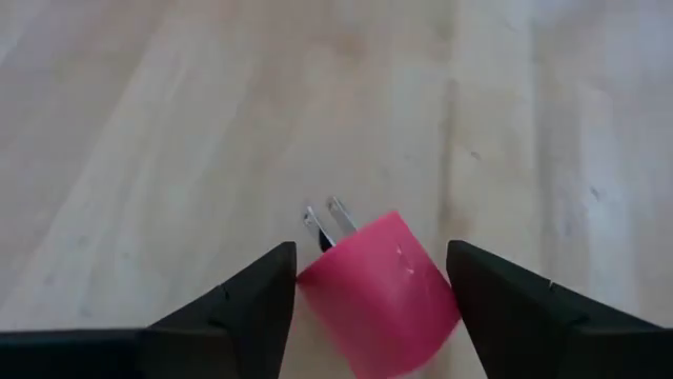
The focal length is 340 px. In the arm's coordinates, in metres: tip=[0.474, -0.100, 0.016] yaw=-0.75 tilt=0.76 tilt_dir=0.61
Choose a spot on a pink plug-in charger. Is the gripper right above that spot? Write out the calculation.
Pink plug-in charger: at (380, 290)
Spot straight below the gripper: (370, 252)
Gap right in the picture: about -0.001 m
Gap up in the picture: about -0.013 m
Picture right, in the arm's axes = (cos(yaw), sin(yaw)) = (cos(-0.75), sin(-0.75)) = (0.732, -0.682)
Picture up, in the arm's axes = (-sin(yaw), cos(yaw)) = (0.682, 0.732)
Move = gap right * picture right + gap up * picture up = -0.001 * (0.732, -0.682) + (-0.013) * (0.682, 0.732) = (-0.010, -0.009) m
Goal = tip + move = (0.474, -0.100) + (-0.010, -0.009) = (0.464, -0.109) m
Distance to move = sqrt((-0.010)^2 + (-0.009)^2) = 0.013 m
Lined up (within 0.02 m)? 0.013 < 0.02, so yes
